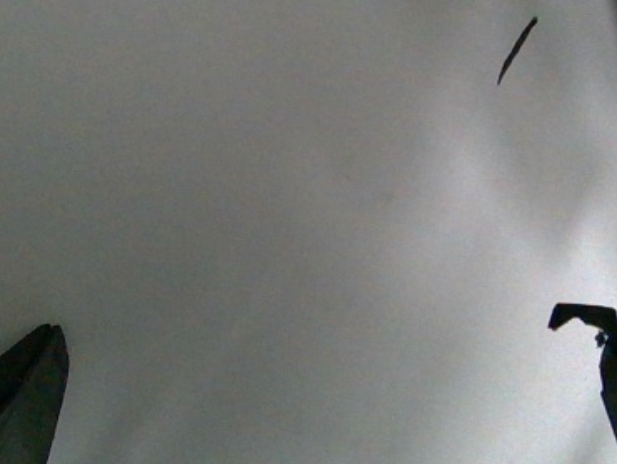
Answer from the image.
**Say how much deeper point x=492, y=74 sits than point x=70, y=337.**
Approximately 7 cm.

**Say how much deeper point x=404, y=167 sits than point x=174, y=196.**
Approximately 5 cm.

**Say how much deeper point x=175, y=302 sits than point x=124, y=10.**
Approximately 2 cm.

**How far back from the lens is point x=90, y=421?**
Approximately 11 cm.

